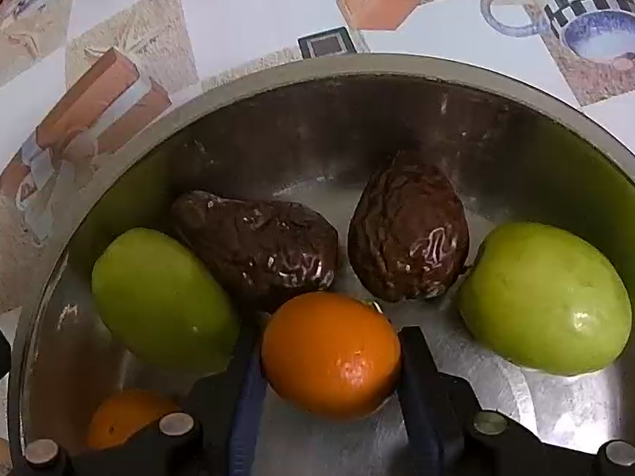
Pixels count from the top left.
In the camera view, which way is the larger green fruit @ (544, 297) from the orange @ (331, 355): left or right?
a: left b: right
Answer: b
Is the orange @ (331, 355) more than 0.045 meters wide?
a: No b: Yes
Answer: a
